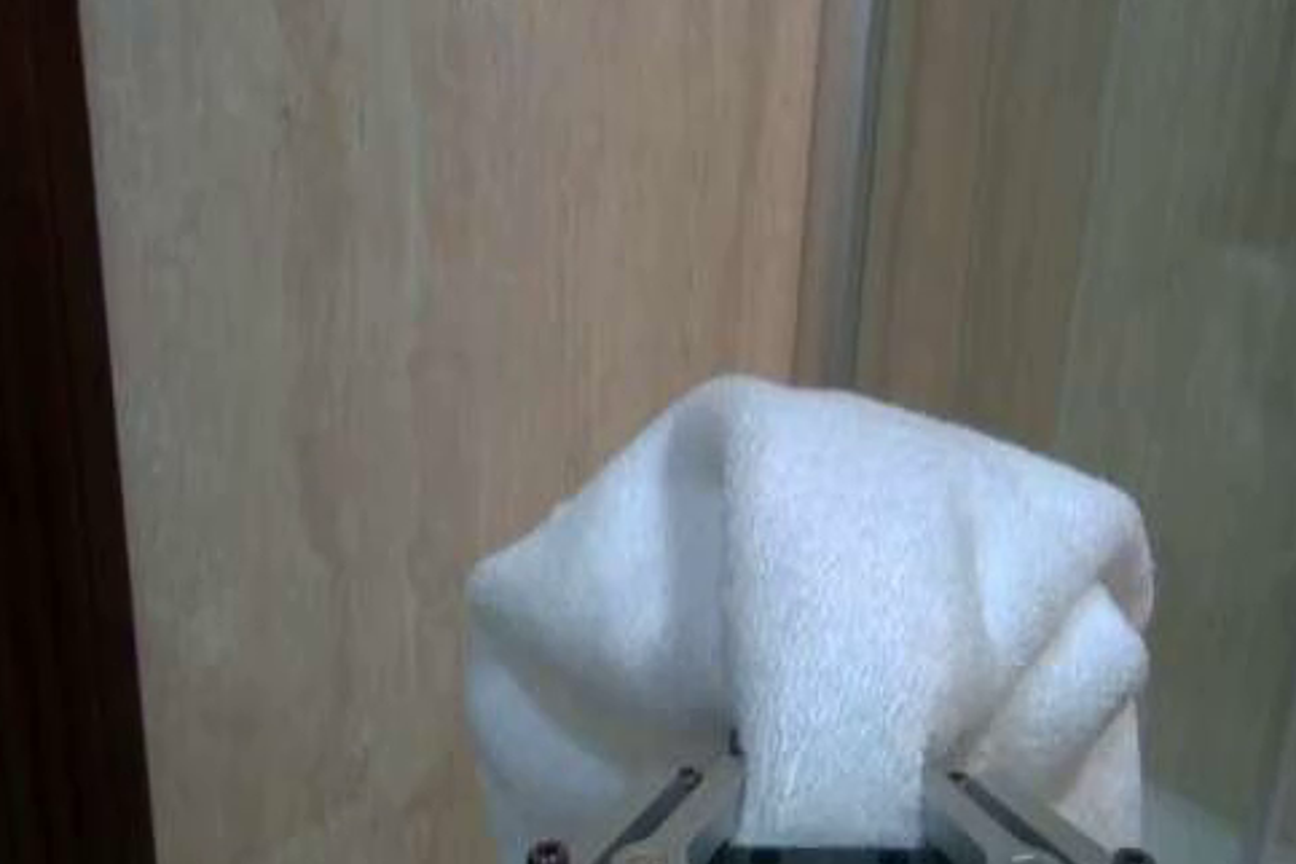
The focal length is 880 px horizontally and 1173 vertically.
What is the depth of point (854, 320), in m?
0.708
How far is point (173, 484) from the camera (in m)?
0.355
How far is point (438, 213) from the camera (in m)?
0.432
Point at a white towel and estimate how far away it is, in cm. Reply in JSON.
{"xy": [841, 578], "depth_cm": 17.3}
